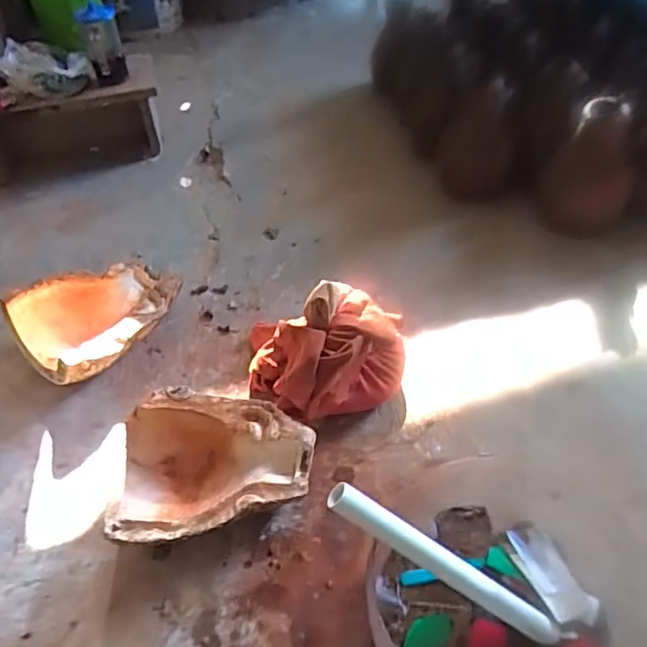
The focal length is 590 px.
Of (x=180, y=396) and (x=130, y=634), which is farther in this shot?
(x=180, y=396)

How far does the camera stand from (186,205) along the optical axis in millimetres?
1143

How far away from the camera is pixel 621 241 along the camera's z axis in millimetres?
917

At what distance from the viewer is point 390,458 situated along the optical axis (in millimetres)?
736

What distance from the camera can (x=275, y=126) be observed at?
4.112 ft

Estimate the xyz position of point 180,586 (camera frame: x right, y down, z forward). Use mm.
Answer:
(-159, 292, 649)

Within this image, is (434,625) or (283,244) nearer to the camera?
(434,625)

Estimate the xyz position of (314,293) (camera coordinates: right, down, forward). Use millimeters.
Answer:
(-11, -39, 758)

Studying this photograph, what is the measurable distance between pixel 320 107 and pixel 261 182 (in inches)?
7.73

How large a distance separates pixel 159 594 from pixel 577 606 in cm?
43.8

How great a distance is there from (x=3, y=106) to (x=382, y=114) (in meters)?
0.750

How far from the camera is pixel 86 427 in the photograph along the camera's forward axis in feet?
2.649

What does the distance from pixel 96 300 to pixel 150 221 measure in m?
0.263

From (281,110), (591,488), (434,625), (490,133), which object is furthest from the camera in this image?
(281,110)

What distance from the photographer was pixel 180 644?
1.999 ft

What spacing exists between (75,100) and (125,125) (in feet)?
0.351

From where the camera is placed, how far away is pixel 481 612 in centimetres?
58.1

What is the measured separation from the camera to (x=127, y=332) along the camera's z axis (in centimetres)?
81.3

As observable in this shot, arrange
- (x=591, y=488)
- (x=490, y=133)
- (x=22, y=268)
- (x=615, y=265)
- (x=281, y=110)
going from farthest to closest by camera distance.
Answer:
1. (x=281, y=110)
2. (x=490, y=133)
3. (x=22, y=268)
4. (x=615, y=265)
5. (x=591, y=488)

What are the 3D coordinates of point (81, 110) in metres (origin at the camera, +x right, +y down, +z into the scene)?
(-0.495, -0.436, 1.196)

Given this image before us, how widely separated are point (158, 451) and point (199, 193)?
2.011ft

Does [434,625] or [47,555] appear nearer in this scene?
[434,625]

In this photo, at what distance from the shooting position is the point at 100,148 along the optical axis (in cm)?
126.8
